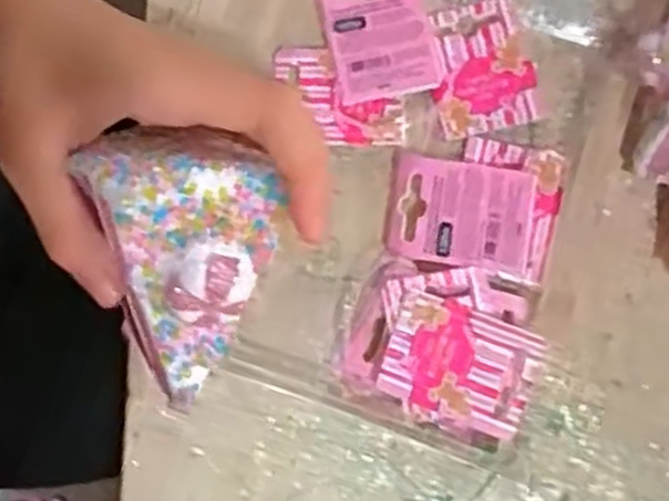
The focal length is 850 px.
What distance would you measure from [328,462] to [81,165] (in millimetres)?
188

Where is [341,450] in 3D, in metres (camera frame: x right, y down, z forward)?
(0.002, 0.085, 0.384)

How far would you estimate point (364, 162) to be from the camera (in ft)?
1.266

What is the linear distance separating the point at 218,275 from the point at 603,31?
235 mm

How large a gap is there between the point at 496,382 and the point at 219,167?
0.553 feet

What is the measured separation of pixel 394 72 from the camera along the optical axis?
38.3 centimetres

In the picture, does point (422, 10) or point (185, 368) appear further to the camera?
point (422, 10)

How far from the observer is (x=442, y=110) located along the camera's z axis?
0.387 m

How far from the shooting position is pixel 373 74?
0.382m

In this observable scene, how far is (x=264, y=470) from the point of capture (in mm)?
383

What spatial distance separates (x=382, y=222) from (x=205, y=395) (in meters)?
0.110

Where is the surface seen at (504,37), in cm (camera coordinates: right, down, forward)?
(7.6, -9.7, 38.8)

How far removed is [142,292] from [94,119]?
0.188 feet

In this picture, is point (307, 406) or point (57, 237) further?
point (307, 406)

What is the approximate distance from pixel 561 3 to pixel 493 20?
0.110ft

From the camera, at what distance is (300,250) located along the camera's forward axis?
0.386 m

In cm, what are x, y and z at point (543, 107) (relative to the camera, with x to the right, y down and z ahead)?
(9.2, -6.4, 38.9)

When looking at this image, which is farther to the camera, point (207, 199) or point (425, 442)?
point (425, 442)

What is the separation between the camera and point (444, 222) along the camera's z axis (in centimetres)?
37.7

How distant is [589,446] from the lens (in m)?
0.389

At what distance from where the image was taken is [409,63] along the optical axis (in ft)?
1.257
